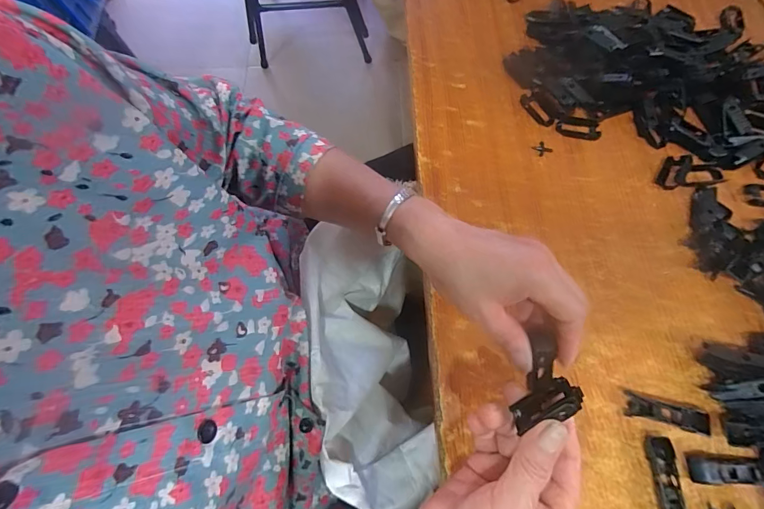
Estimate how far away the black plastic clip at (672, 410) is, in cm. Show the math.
Edge pixels: (625, 402), (710, 424)
Real span ≈ 7.4 cm
Span in pixels = √((710 - 625)² + (424 - 402)²) = 88 px
Focal length ≈ 390 px
Depth = focal length · real span / span in pixels = 390 · 7.4 / 88 = 32.8 cm
